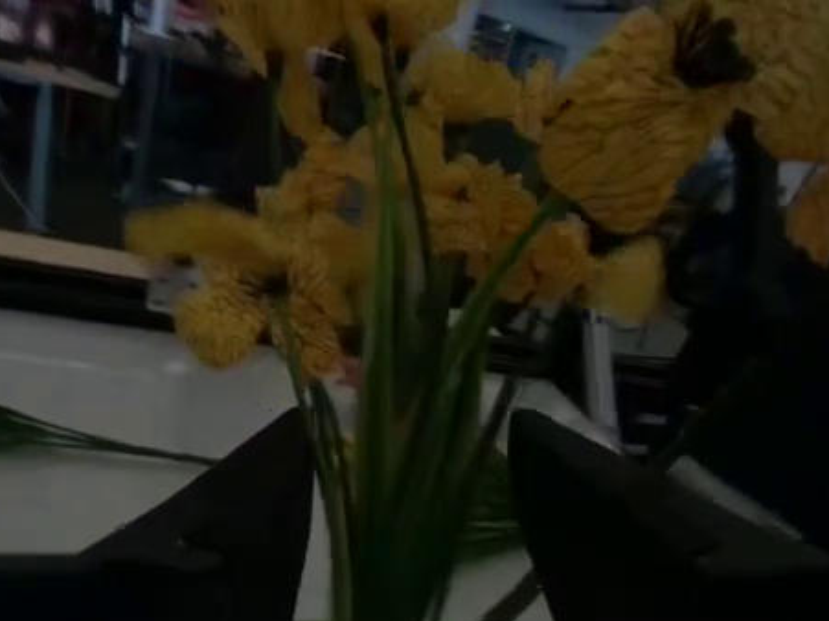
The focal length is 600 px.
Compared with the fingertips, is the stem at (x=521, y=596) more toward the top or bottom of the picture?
bottom
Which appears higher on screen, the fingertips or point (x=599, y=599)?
the fingertips
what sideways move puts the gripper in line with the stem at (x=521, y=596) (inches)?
right by 3.4
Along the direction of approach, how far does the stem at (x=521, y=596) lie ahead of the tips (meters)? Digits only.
0.193
